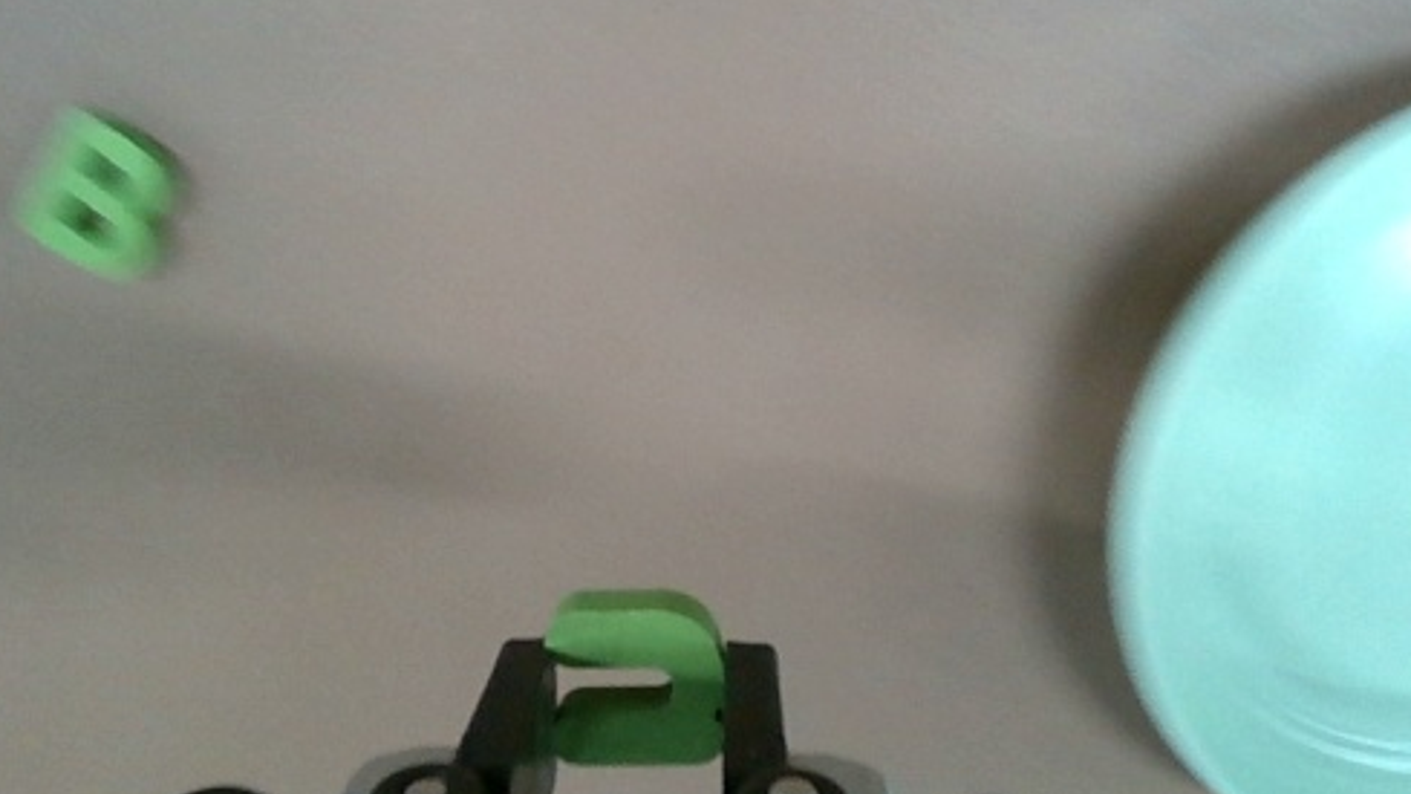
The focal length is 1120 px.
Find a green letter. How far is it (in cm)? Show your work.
Pixel: (99, 203)
Endpoints: (76, 264), (138, 130)
Span in the image = sqrt((138 - 76)^2 + (264 - 130)^2) = 148 px
Physical span ≈ 3.2 cm
Depth = focal length * physical span / span in the image = 1120 * 3.2 / 148 = 24.2 cm
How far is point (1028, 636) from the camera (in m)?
0.276
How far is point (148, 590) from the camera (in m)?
0.267
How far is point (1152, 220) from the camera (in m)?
0.250
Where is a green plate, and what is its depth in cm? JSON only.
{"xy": [1369, 509], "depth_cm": 26.3}
